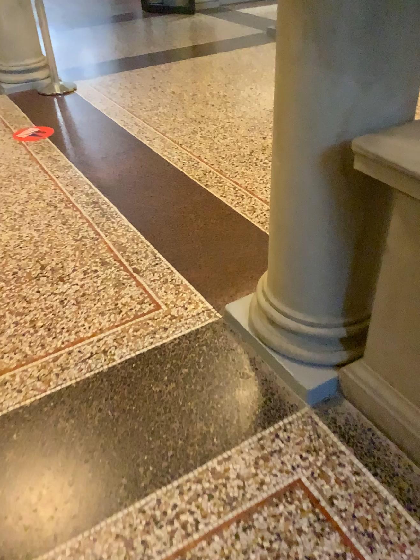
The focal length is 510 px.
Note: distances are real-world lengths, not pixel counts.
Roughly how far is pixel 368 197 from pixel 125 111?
3207 mm

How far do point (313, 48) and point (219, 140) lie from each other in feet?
7.89

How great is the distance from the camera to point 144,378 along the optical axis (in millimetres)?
1837

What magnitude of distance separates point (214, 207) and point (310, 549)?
6.11 ft

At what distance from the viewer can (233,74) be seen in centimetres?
480

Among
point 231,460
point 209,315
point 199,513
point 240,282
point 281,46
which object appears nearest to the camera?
point 281,46

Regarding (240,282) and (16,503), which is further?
(240,282)

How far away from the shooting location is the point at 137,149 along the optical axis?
11.6 ft

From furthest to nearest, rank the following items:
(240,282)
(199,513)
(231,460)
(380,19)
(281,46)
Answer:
(240,282) → (231,460) → (199,513) → (281,46) → (380,19)

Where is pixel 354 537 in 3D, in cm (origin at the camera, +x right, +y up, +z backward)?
(38, -68, -136)

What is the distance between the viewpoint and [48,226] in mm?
2733

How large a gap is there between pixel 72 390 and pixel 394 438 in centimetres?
108

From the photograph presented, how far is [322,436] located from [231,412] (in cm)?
30

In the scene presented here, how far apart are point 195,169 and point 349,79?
206 cm

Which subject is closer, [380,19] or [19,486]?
[380,19]

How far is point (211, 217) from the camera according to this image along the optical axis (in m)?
2.74

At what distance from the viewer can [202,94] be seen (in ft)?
14.6

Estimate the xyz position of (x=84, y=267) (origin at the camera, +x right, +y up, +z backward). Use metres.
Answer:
(-0.59, 0.06, -2.40)

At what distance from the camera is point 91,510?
145 cm

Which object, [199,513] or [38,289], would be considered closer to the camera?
[199,513]

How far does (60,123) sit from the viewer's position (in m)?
4.02

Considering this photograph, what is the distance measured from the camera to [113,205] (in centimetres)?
289

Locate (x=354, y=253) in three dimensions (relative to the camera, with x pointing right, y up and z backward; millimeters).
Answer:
(444, 83, -1572)
